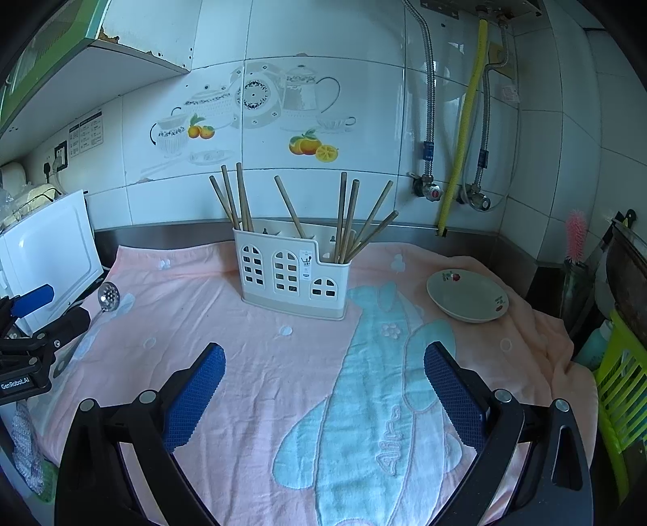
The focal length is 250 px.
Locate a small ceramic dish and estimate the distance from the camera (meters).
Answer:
(467, 295), 0.466 meters

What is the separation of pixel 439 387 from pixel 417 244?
0.49m

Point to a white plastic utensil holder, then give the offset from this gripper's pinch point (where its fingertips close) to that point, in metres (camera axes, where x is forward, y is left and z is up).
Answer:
(293, 275), offset (0.260, 0.046, 0.036)

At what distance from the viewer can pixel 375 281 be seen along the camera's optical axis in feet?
1.75

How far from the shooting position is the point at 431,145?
415 millimetres

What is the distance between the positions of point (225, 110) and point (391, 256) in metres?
0.48

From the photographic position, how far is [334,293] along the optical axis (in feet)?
1.30

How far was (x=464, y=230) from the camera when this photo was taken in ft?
1.75

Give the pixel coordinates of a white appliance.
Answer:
(45,251)

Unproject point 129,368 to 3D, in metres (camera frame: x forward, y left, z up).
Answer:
(0.276, 0.296, -0.142)

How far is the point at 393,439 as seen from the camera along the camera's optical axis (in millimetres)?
235

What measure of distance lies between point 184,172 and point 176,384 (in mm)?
534

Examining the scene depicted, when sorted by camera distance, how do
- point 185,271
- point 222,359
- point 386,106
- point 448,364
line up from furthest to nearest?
point 185,271 → point 386,106 → point 222,359 → point 448,364

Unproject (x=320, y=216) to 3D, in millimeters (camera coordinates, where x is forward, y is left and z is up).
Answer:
(531, 4, 128)

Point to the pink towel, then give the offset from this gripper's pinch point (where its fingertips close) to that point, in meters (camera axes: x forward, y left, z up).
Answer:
(251, 384), offset (0.165, 0.094, -0.107)

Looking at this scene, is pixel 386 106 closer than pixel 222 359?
No

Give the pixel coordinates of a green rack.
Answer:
[623, 389]

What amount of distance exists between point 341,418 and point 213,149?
534mm

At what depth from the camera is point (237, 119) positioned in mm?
413

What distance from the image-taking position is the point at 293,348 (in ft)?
1.18

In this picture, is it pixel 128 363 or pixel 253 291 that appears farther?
pixel 253 291

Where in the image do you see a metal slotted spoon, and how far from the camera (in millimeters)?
(108, 297), 377 millimeters

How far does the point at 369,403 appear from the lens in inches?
10.92
